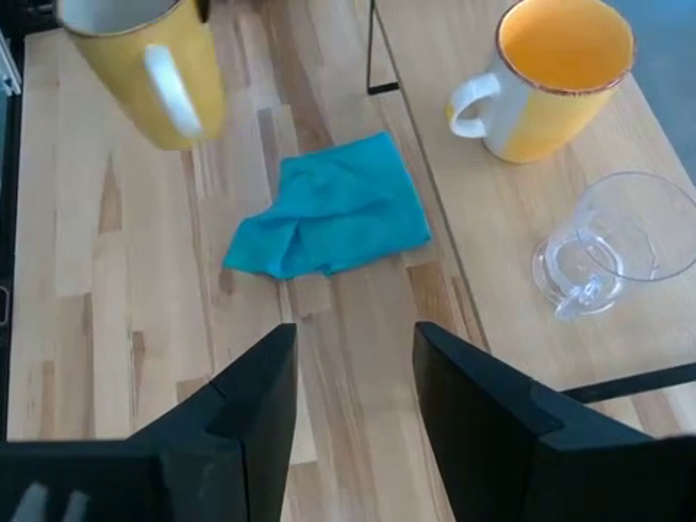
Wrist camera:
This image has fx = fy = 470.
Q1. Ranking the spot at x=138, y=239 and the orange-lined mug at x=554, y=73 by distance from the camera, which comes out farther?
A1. the spot at x=138, y=239

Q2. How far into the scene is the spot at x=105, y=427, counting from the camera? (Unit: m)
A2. about 0.468 meters

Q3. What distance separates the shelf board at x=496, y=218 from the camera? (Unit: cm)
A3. about 38.6 centimeters

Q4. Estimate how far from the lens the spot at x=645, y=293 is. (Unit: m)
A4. about 0.361 meters

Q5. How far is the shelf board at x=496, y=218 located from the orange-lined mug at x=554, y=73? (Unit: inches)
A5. about 4.4 inches

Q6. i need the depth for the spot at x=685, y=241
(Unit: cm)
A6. about 36.6 centimeters

